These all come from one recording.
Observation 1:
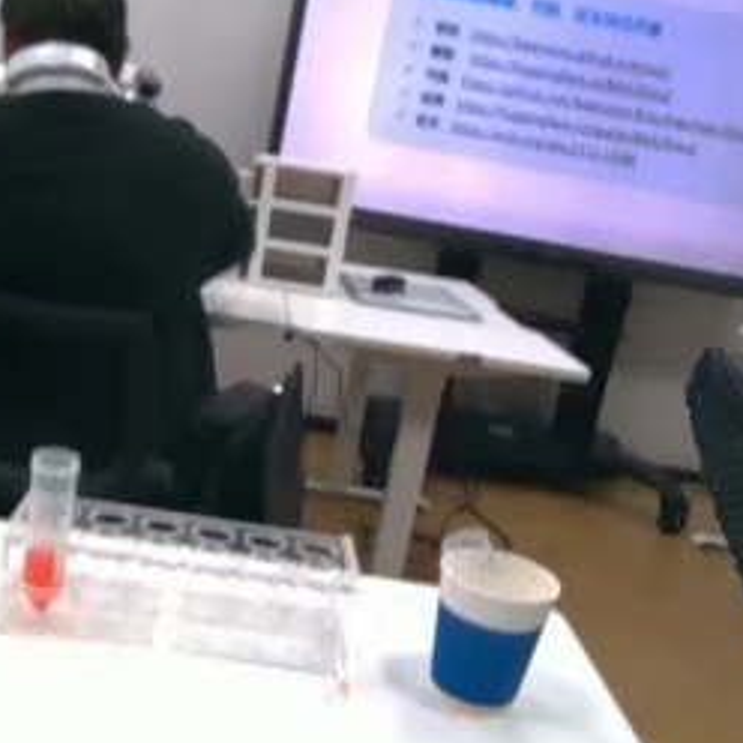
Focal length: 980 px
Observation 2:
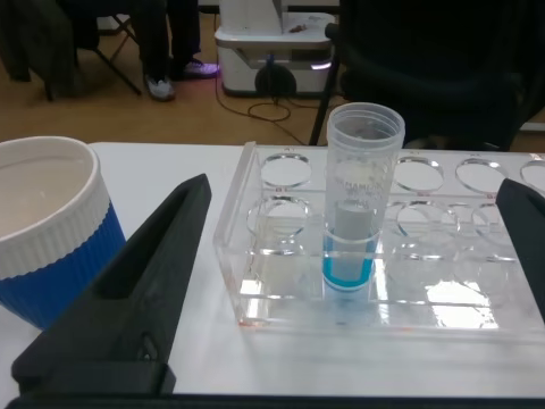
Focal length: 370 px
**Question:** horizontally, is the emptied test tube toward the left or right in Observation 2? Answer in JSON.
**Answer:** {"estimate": "right"}

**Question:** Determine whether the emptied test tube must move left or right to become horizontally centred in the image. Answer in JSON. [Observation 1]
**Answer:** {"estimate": "right"}

